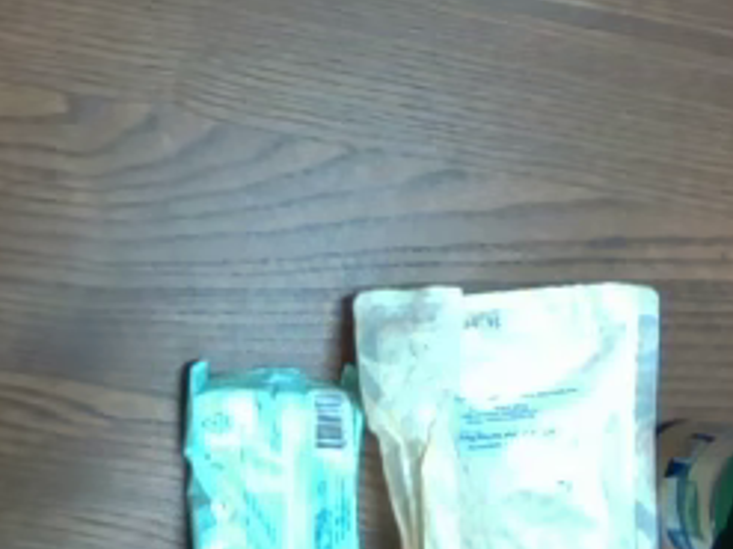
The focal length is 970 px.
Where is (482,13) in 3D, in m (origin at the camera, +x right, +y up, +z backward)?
(0.056, 0.128, -0.471)

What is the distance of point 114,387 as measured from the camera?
411 millimetres

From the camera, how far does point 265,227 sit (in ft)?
1.425

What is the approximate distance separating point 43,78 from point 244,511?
0.205m

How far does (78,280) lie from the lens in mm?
409

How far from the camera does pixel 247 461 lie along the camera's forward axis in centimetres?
40.5

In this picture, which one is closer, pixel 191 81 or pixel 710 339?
pixel 191 81

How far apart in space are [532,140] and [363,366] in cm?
14.4

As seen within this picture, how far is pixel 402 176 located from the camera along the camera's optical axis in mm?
454

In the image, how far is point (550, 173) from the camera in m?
0.476

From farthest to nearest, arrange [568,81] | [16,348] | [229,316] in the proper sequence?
[568,81], [229,316], [16,348]

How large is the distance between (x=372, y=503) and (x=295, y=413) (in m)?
0.061

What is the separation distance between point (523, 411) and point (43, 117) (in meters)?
0.247

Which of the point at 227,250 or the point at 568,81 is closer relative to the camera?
the point at 227,250

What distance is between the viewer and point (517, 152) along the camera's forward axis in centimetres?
47.2

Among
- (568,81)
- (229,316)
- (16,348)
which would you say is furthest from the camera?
(568,81)

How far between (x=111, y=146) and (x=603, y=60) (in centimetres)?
24.6

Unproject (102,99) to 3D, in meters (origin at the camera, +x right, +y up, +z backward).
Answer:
(-0.118, 0.078, -0.416)

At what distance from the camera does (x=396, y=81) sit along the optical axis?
456mm

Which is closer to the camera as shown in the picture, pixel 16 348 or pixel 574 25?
pixel 16 348

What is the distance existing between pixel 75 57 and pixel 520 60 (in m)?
0.213

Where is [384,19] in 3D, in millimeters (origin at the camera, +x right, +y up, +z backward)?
(8, 122, -457)

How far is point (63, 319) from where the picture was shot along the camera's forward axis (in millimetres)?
407
